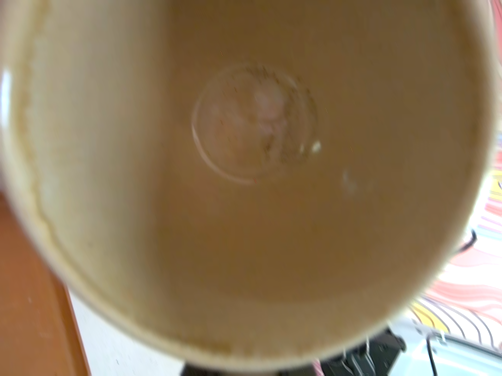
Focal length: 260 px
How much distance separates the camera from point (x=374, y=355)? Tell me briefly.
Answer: Along the camera's viewing axis, point (x=374, y=355) is 0.238 m out.
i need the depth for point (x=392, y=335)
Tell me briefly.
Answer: By my estimate, point (x=392, y=335) is 0.253 m from the camera.
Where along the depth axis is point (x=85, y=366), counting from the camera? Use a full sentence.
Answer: Relative to the camera, point (x=85, y=366) sits at a depth of 0.260 m.
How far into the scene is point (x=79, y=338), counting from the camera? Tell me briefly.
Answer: Point (x=79, y=338) lies at roughly 0.263 m from the camera.
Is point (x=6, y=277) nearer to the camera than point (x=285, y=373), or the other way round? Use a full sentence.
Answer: Looking at point (x=285, y=373) and point (x=6, y=277), what sits nearer the lens is point (x=285, y=373).
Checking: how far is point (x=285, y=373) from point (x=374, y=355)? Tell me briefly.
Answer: Between point (x=285, y=373) and point (x=374, y=355), the distance is 0.223 m.
